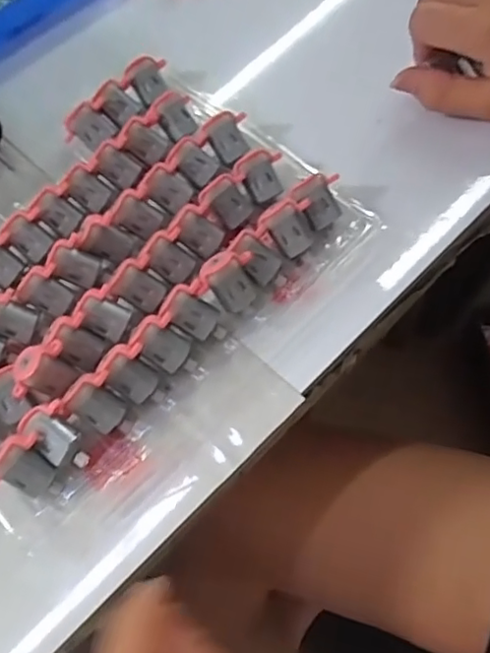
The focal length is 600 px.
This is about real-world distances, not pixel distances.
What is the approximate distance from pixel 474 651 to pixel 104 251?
332 millimetres

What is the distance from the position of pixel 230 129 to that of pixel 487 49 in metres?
0.14

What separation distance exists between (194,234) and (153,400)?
0.09 metres

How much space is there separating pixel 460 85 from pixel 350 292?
132mm

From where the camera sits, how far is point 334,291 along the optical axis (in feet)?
1.07

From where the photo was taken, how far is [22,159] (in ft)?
1.26

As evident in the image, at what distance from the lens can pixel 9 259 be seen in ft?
1.08

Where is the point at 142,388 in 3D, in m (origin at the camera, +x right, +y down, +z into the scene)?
(-0.051, 0.031, 0.291)

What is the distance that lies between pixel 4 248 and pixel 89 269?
53 millimetres

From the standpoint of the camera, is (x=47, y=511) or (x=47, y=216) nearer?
(x=47, y=511)

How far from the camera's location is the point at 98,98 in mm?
365

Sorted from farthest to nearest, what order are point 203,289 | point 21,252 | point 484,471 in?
1. point 484,471
2. point 21,252
3. point 203,289

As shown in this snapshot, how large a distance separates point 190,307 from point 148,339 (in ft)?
0.09

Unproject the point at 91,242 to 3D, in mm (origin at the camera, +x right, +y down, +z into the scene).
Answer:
(-84, -45, 323)

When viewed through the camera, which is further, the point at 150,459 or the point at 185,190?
the point at 185,190

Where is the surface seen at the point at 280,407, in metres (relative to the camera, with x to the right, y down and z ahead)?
(0.017, 0.041, 0.299)

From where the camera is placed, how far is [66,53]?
467 mm

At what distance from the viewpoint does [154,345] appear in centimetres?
29.4

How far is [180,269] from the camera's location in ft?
1.05

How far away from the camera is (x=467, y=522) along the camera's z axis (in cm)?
37.8

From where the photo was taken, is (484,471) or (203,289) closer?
(203,289)

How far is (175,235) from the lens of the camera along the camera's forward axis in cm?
31.9

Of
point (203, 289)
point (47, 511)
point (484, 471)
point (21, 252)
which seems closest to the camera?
point (47, 511)
